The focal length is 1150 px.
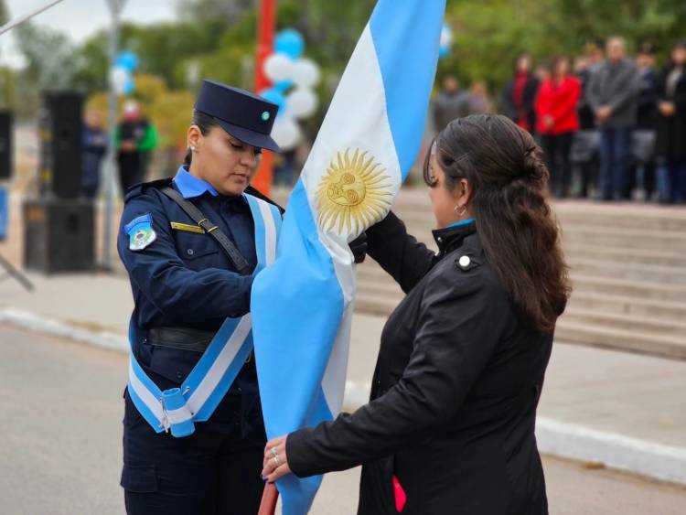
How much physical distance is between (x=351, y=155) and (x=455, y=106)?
15021mm

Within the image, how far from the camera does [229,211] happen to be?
344 cm

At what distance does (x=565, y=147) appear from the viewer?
1520cm

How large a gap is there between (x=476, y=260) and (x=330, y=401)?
2.36ft

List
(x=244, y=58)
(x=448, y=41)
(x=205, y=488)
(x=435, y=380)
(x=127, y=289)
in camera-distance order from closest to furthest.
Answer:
(x=435, y=380) < (x=205, y=488) < (x=127, y=289) < (x=448, y=41) < (x=244, y=58)

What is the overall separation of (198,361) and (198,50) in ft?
255

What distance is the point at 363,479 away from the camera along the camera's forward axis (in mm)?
2879

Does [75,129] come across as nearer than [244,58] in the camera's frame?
Yes

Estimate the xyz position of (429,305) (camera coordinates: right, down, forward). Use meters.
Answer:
(0.20, 0.11, 2.61)

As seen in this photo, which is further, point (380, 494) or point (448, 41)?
point (448, 41)

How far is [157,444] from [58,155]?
11682mm

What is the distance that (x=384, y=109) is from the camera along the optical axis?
327 centimetres

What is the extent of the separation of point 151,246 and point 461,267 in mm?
1014

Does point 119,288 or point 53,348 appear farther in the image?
point 119,288

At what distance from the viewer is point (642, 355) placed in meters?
9.49

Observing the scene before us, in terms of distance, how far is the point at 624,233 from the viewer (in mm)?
12031

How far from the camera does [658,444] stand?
21.9 feet

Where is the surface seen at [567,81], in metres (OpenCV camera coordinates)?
(2.87, -2.24, 14.66)

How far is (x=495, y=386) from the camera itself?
2.67 meters

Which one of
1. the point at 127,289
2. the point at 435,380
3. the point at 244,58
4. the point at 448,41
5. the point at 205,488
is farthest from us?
the point at 244,58

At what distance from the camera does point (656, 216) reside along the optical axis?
1205 cm

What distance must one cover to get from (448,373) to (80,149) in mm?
12663

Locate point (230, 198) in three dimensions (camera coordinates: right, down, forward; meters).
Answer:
(-0.34, -0.18, 3.44)
